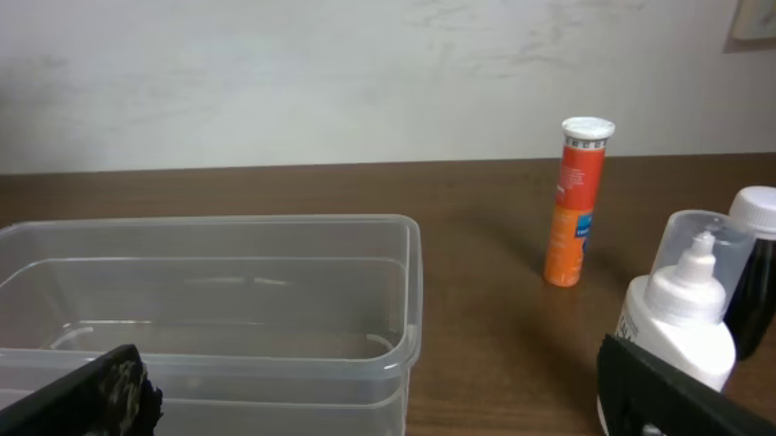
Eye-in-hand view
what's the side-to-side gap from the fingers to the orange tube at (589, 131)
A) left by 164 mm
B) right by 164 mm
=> B
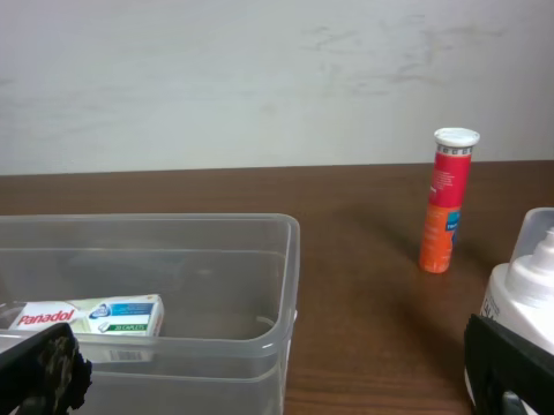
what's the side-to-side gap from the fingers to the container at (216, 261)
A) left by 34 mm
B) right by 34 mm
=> A
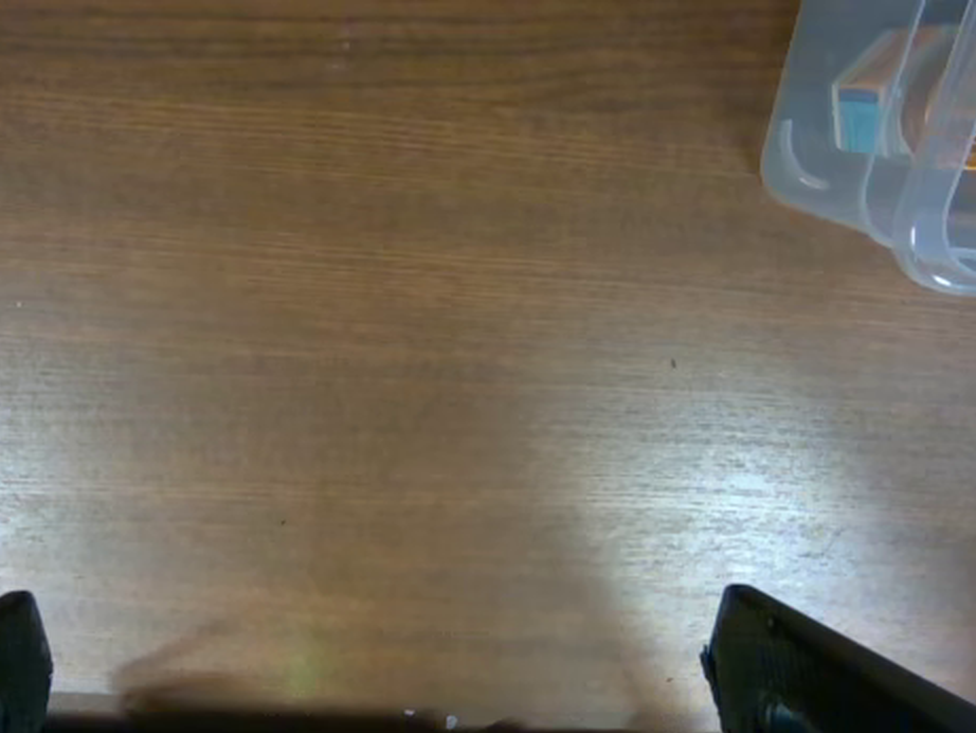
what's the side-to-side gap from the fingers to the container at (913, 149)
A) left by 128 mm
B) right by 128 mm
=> B
